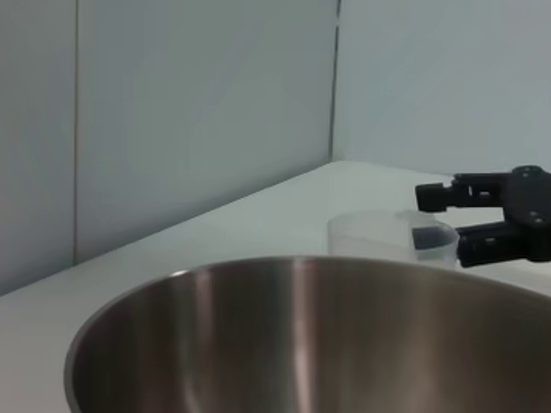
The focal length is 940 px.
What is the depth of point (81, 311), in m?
0.602
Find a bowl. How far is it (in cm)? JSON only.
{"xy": [370, 362], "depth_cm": 43.7}
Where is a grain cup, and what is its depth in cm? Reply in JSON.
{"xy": [370, 232], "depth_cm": 54.6}
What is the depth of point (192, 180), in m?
0.810
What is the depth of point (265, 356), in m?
0.435
